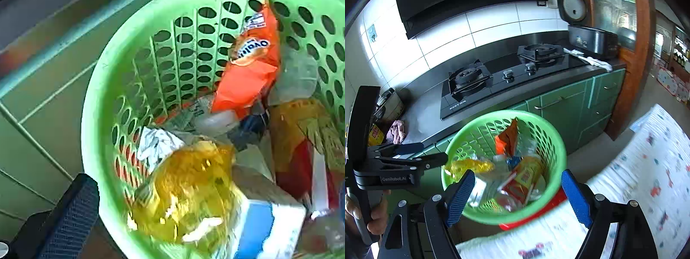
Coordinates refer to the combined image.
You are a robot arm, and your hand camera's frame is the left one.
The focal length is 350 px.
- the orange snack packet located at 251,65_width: 4.1 centimeters.
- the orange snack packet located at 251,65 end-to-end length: 9.1 centimeters.
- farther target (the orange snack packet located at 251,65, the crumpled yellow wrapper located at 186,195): The orange snack packet.
